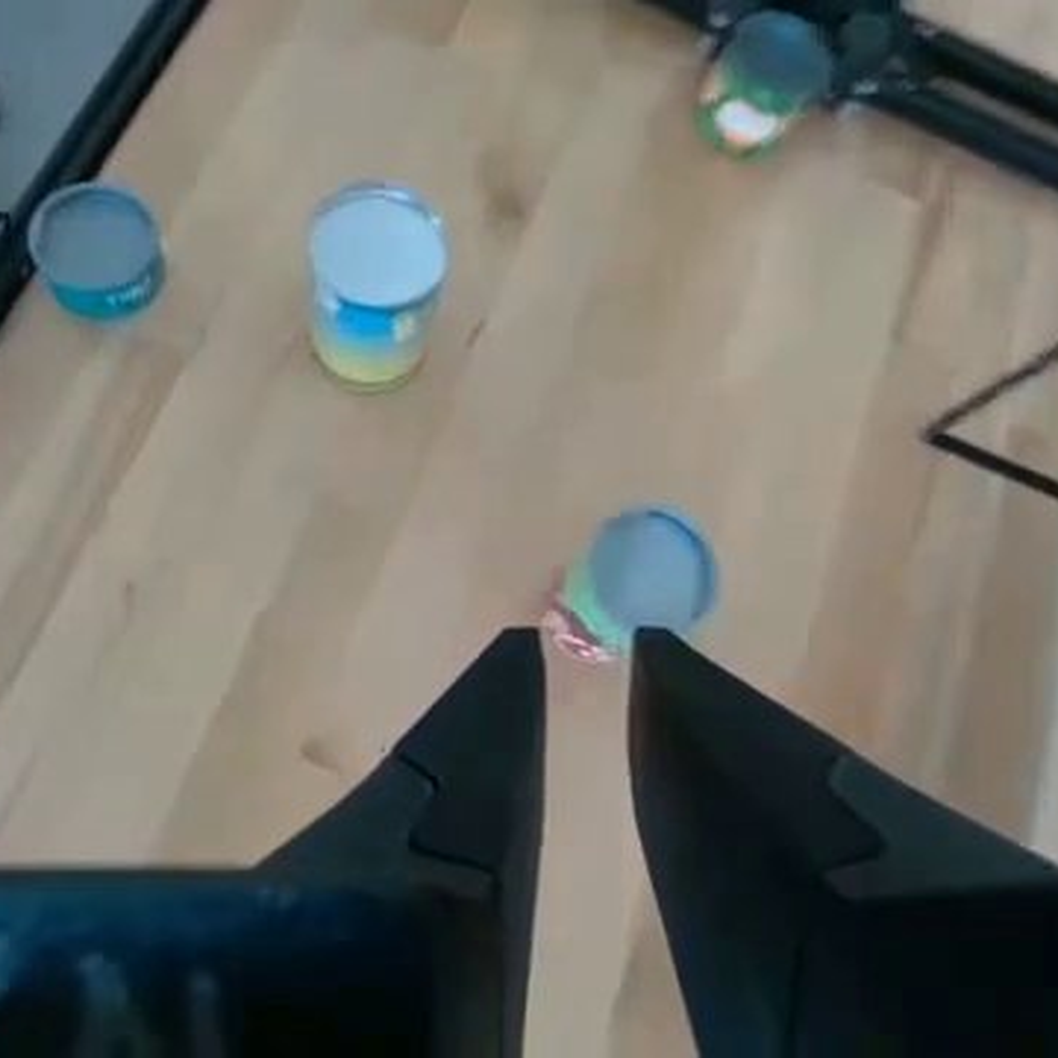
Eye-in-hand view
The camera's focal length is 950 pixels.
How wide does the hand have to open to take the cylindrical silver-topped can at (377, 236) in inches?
I'd estimate 2.4 inches.
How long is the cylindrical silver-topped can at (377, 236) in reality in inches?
Around 4.3 inches long.
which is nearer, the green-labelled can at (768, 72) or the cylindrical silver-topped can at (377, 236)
The cylindrical silver-topped can is nearer the lens.
